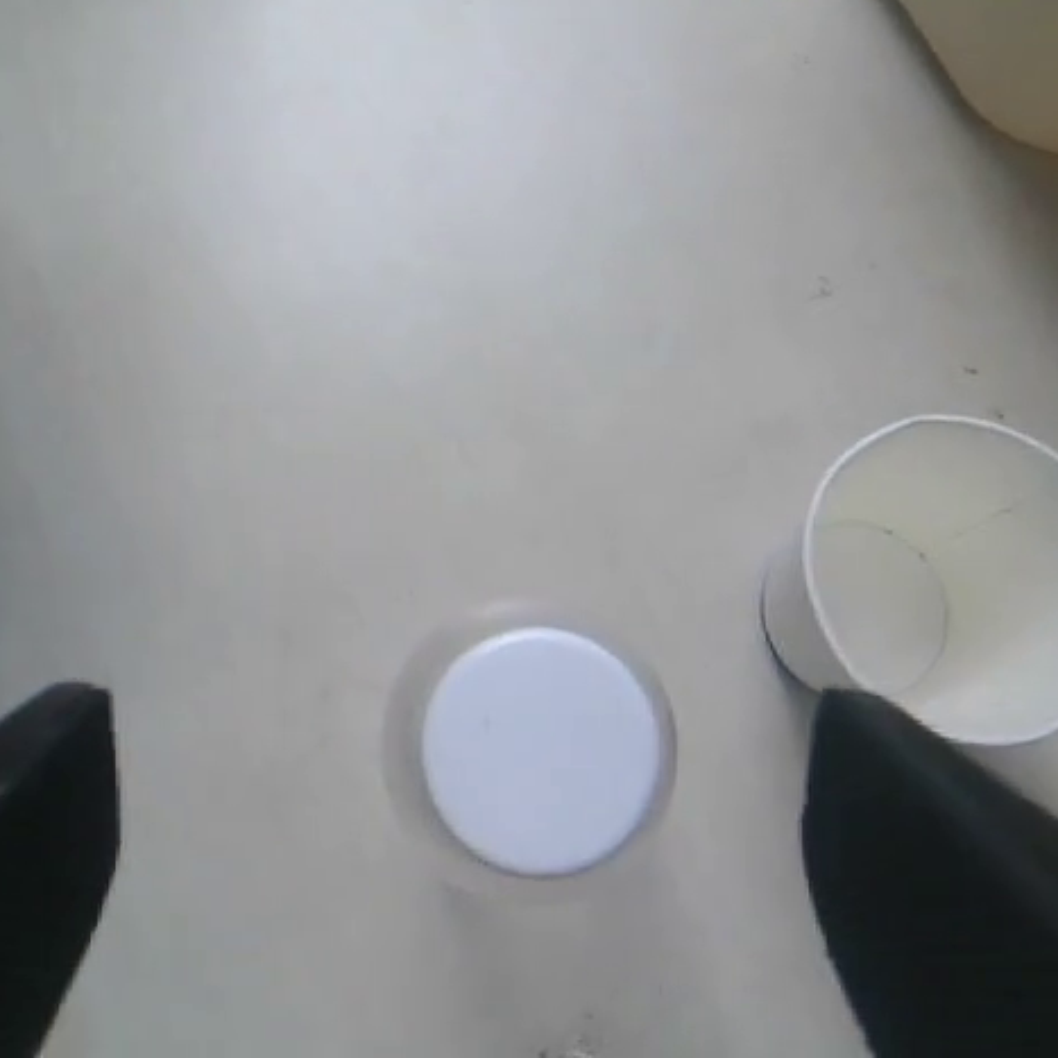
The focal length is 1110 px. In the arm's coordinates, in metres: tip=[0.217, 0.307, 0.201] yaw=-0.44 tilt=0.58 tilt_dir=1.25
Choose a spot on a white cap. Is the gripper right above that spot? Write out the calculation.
White cap: pixel (540, 748)
Going straight down, the gripper lands at: (491, 749)
Offset right in the image ≈ 0.008 m
Offset up in the image ≈ -0.001 m
Image right, in the arm's axes = (cos(yaw), sin(yaw)) = (cos(-0.44), sin(-0.44)) = (0.905, -0.426)
Image up, in the arm's axes = (-sin(yaw), cos(yaw)) = (0.426, 0.905)
Move = offset right · image right + offset up · image up = 0.008 · (0.905, -0.426) + (-0.001) · (0.426, 0.905) = (0.007, -0.004) m
Target = tip + move = (0.217, 0.307) + (0.007, -0.004) = (0.224, 0.303) m
Length of the move = √(0.007² + (-0.004)²) = 0.008 m
Lined up (within 0.02 m)? 0.008 < 0.02, so yes
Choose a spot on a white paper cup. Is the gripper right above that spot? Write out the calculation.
White paper cup: pixel (968, 581)
Going straight down, the gripper lands at: (491, 749)
Offset right in the image ≈ 0.130 m
Offset up in the image ≈ 0.046 m
Image right, in the arm's axes = (cos(yaw), sin(yaw)) = (cos(-0.44), sin(-0.44)) = (0.905, -0.426)
Image up, in the arm's axes = (-sin(yaw), cos(yaw)) = (0.426, 0.905)
Move = offset right · image right + offset up · image up = 0.130 · (0.905, -0.426) + 0.046 · (0.426, 0.905) = (0.137, -0.014) m
Target = tip + move = (0.217, 0.307) + (0.137, -0.014) = (0.354, 0.293) m
Length of the move = √(0.137² + (-0.014)²) = 0.138 m
Lined up (within 0.02 m)? 0.138 ≥ 0.02, so no
